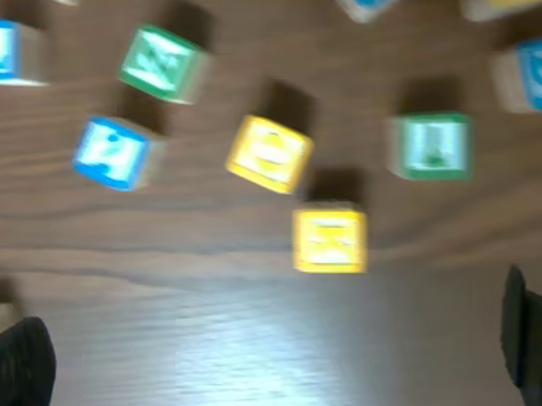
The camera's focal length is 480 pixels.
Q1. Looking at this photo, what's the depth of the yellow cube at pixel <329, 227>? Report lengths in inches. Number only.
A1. 9.1

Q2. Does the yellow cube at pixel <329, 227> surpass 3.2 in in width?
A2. no

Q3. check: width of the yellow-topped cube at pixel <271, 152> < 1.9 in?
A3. yes

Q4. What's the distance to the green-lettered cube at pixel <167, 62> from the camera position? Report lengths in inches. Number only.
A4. 9.1

